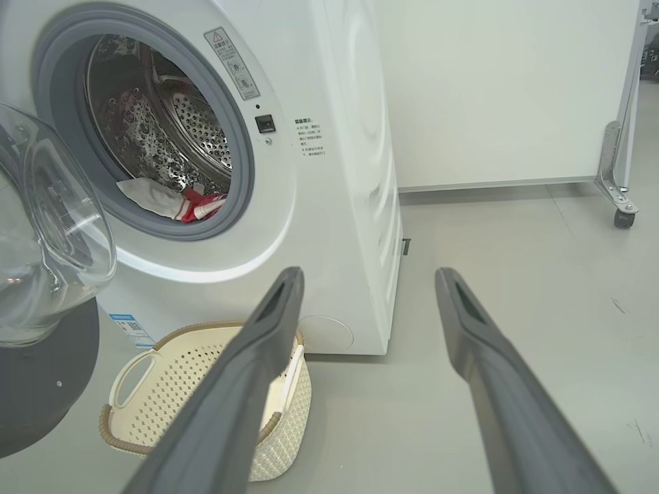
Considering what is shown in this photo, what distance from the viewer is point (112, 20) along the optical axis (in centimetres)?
35.9

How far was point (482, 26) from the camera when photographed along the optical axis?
712mm

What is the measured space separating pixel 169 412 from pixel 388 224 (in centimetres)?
50.7

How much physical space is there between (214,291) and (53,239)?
0.859ft

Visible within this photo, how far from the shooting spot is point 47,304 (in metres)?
0.327

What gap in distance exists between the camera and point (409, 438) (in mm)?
488

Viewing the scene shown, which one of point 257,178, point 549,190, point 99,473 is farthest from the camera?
point 549,190

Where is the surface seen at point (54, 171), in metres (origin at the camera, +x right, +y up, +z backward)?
(-0.294, 0.081, -0.373)

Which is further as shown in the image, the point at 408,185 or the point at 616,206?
the point at 408,185

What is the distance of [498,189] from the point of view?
1.030 m

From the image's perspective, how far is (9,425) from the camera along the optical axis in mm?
264

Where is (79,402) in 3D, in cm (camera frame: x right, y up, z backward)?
(-50.6, -31.5, -70.4)

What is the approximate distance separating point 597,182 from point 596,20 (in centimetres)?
39.0

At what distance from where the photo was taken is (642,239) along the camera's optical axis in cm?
70.4

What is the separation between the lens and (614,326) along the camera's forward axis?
552 mm

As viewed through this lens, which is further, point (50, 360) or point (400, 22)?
point (400, 22)

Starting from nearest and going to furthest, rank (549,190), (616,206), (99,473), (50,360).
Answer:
(50,360) < (99,473) < (616,206) < (549,190)

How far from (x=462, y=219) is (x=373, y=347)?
0.528 metres

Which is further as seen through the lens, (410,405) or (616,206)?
(616,206)

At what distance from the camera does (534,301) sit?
0.640 meters

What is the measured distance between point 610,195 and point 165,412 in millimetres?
1070

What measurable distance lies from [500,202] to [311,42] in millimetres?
832

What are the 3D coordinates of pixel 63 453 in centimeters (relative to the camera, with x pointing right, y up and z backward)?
(-47.3, -36.8, -61.1)
